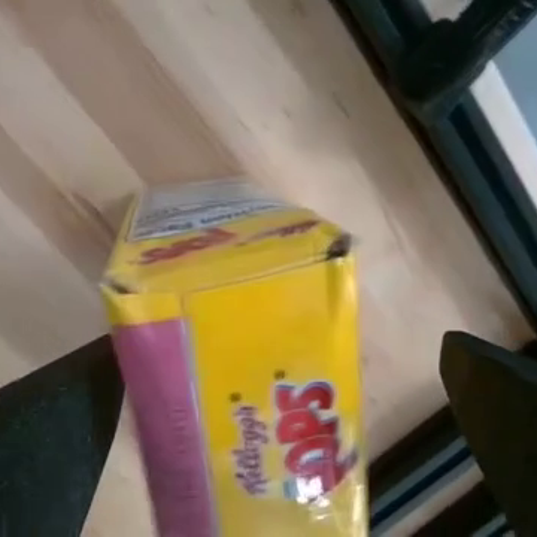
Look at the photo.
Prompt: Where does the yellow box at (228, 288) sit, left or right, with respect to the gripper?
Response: left

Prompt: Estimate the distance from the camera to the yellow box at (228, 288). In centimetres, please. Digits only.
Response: 7.8

